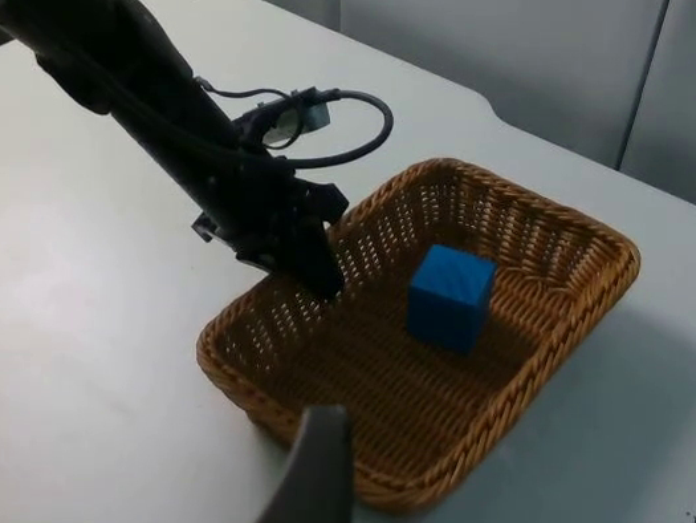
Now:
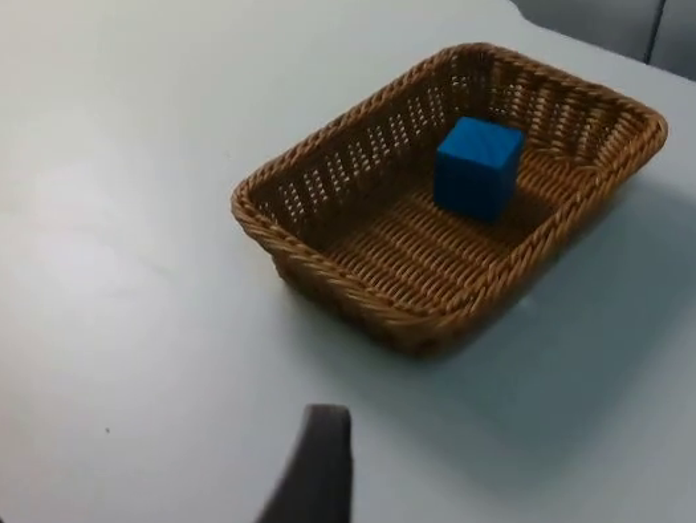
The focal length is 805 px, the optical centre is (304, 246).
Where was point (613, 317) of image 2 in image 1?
[591, 468]
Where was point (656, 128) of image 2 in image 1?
[629, 258]
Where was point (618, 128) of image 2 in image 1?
[590, 252]
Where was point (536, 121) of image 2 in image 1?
[506, 238]
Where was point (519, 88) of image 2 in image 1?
[488, 205]
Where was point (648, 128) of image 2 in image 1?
[621, 257]
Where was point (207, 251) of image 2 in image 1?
[172, 386]
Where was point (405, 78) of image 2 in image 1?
[373, 199]
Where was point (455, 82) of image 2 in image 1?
[424, 198]
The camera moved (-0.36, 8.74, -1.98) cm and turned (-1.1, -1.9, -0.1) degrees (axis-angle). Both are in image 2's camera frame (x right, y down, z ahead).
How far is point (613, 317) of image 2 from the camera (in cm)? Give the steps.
Match in image 1: (591, 468)
Lens distortion: small
With the camera's turn undone = (591, 468) rotated by (1.1, 1.9, 0.1) degrees = (620, 455)
Shift in y = 455 − 317 = 138 px
Pixels from centre = 455 − 246 = 209 px
Depth = (focal length × move down − pixels from centre × move ahead) ÷ shift = (805 × 8.74 − 209 × (-1.98)) ÷ 138 = (7035.7 − (-413.82)) ÷ 138 = 7449.52 ÷ 138 = 54.0 cm
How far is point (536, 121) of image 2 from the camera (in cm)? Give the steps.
Match in image 1: (506, 238)
Lens distortion: small
With the camera's turn undone = (506, 238) rotated by (1.1, 1.9, 0.1) degrees = (535, 223)
Shift in y = 223 − 121 = 102 px
Pixels from centre = 223 − 246 = -23 px
Depth = (focal length × move down − pixels from centre × move ahead) ÷ shift = (805 × 8.74 − (-23) × (-1.98)) ÷ 102 = (7035.7 − 45.54) ÷ 102 = 6990.16 ÷ 102 = 68.5 cm
